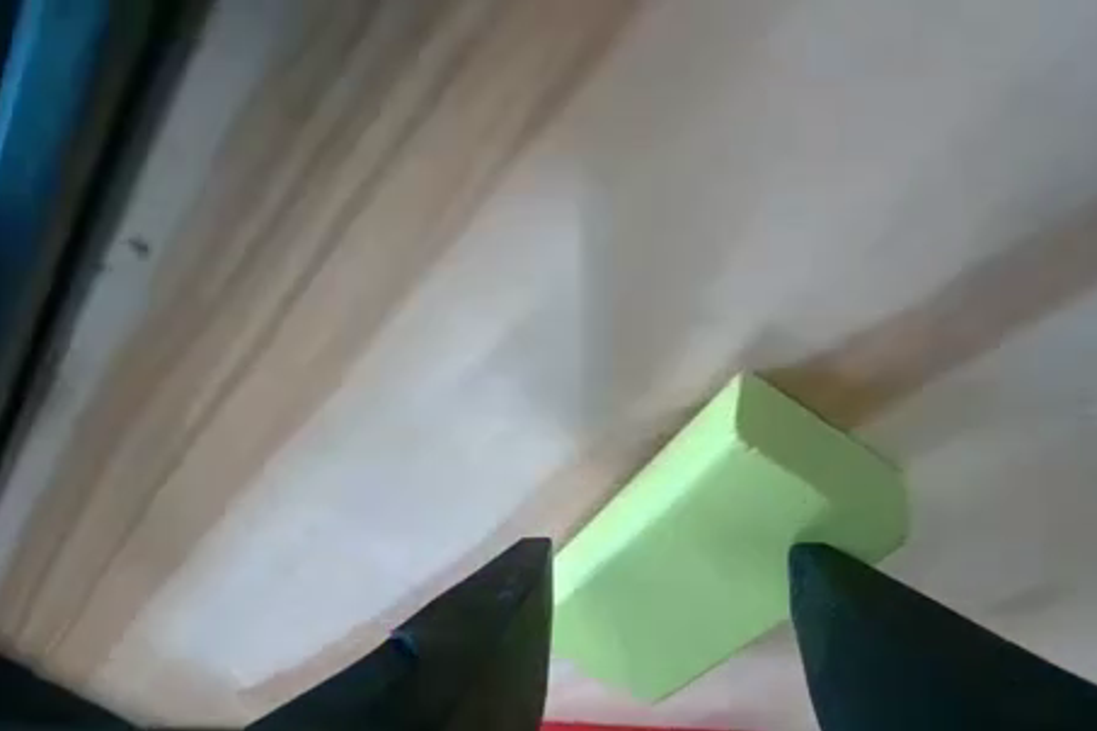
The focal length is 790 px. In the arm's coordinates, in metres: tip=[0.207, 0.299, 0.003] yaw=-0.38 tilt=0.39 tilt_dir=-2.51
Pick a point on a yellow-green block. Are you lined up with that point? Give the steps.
Yellow-green block: pixel (761, 482)
Where the gripper would land: (695, 552)
Offset right in the image ≈ 0.008 m
Offset up in the image ≈ 0.015 m
Image right, in the arm's axes = (cos(yaw), sin(yaw)) = (cos(-0.38), sin(-0.38)) = (0.929, -0.371)
Image up, in the arm's axes = (-sin(yaw), cos(yaw)) = (0.371, 0.929)
Move = offset right · image right + offset up · image up = 0.008 · (0.929, -0.371) + 0.015 · (0.371, 0.929) = (0.013, 0.011) m
Goal = tip + move = (0.207, 0.299) + (0.013, 0.011) = (0.220, 0.310) m
Length of the move = √(0.013² + 0.011²) = 0.017 m
Lined up (within 0.02 m)? 0.017 < 0.02, so yes
